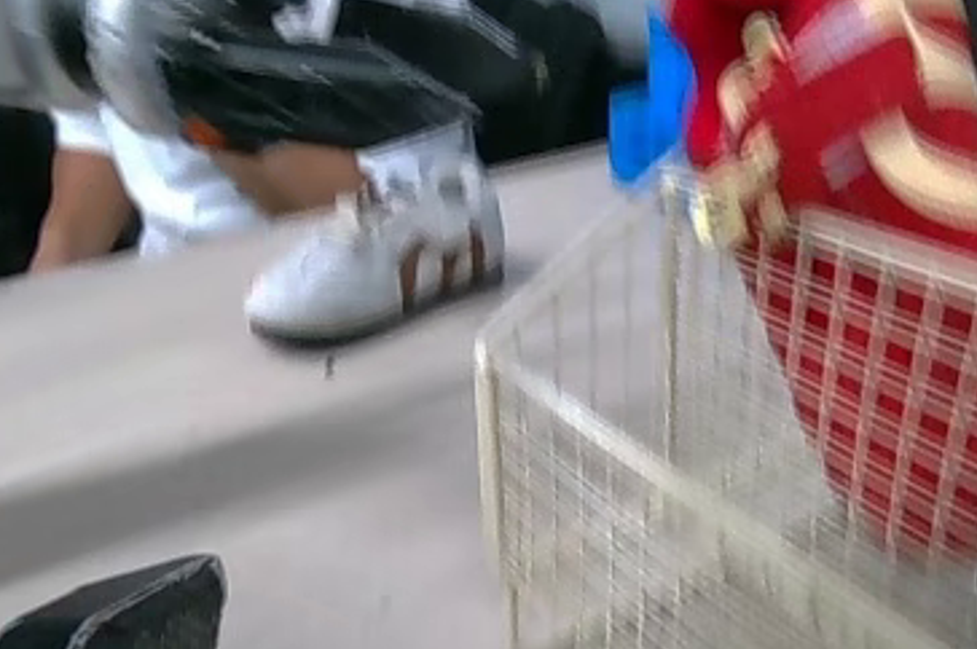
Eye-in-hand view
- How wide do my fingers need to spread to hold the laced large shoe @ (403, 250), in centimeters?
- About 6.6 centimeters across.
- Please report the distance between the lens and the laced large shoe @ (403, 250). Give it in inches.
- I'd say 21.2 inches.
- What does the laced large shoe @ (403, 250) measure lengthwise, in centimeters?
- Best guess, 14.3 centimeters.
